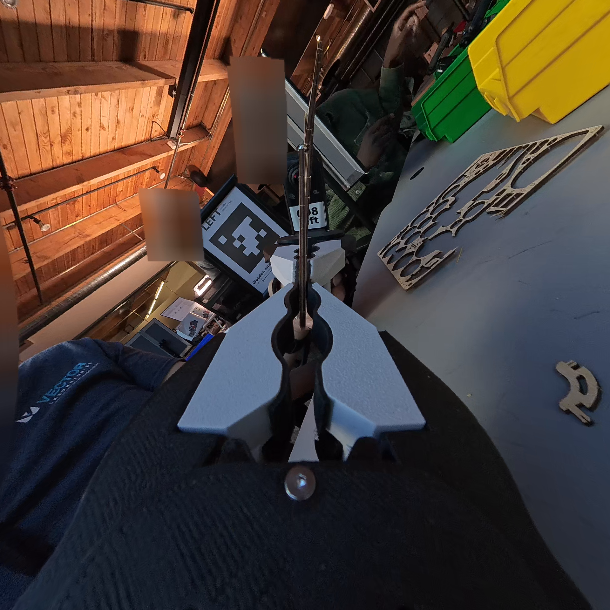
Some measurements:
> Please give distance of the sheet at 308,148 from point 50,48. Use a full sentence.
distance from the sheet at 308,148 to point 50,48 is roughly 3.89 metres
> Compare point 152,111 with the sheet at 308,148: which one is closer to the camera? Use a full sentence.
Between point 152,111 and the sheet at 308,148, the one that comes first in depth is the sheet at 308,148.
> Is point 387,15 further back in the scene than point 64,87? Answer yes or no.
Yes
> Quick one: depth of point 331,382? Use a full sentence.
From the viewpoint of this photo, point 331,382 is 0.08 metres away.
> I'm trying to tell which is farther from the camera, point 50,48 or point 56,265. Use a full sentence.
Between point 56,265 and point 50,48, the one that lies farther from the camera is point 56,265.
